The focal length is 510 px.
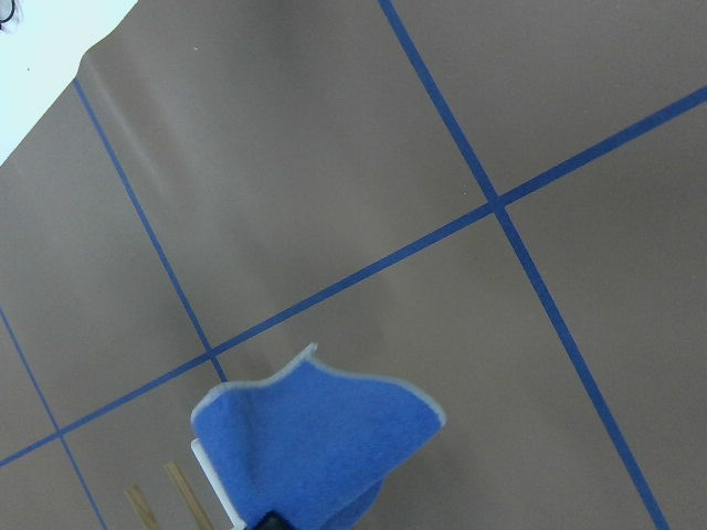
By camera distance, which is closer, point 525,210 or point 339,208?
point 525,210

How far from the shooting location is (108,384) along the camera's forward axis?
2.490ft

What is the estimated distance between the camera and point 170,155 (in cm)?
61.4

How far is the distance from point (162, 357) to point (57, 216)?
262mm

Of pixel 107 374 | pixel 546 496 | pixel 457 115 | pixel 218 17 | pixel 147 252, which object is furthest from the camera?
pixel 107 374

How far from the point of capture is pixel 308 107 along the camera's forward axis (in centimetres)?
51.7

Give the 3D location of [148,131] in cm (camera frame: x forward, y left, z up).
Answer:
(62.3, 25.2, 16.1)

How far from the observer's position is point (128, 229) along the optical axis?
2.211 feet

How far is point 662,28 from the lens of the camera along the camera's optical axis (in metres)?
0.371

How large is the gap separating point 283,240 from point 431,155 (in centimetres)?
19.1

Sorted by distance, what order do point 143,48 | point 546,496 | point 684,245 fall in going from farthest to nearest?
point 143,48, point 546,496, point 684,245

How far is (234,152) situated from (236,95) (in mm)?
61

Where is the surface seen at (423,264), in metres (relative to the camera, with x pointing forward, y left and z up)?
(0.493, -0.066, -0.001)

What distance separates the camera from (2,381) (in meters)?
0.901

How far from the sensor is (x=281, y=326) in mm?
589

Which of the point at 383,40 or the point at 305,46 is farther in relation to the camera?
the point at 305,46

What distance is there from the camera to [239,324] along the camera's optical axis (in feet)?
2.026

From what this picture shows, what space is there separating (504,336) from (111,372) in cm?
57.9

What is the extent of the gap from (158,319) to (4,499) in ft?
2.117

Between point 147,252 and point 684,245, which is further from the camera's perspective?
point 147,252

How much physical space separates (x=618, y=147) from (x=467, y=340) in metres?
0.211

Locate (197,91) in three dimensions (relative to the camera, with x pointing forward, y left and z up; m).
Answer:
(0.577, 0.178, 0.195)

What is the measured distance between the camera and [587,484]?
1.510 ft
